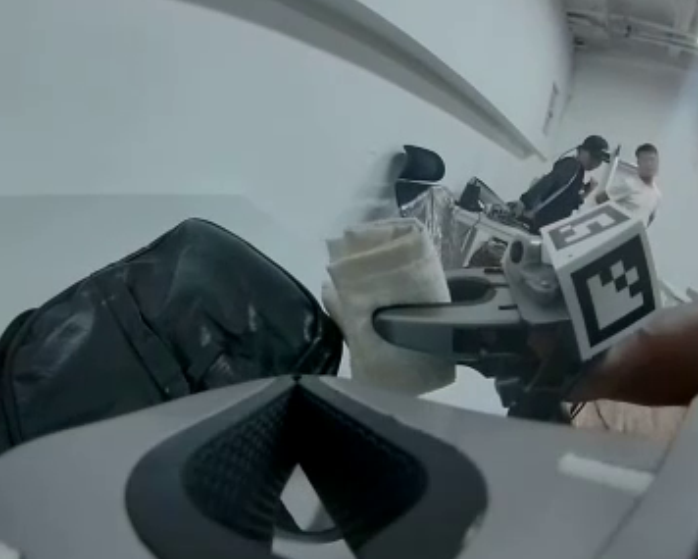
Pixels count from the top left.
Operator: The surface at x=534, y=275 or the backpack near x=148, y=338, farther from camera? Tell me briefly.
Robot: The backpack near x=148, y=338 is the more distant one.
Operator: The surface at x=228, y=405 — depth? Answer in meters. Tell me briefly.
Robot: The depth is 0.089 m.
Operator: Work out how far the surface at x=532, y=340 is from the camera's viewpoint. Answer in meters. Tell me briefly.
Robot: I'd estimate 0.181 m.
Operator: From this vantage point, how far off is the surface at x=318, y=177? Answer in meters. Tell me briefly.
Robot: The surface at x=318, y=177 sits about 1.160 m away.
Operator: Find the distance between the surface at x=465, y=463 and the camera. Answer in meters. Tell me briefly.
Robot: 0.064 m or so.
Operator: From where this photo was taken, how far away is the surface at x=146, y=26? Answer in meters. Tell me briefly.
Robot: The surface at x=146, y=26 sits about 0.481 m away.
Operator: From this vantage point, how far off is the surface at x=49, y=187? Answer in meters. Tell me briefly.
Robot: 0.528 m.
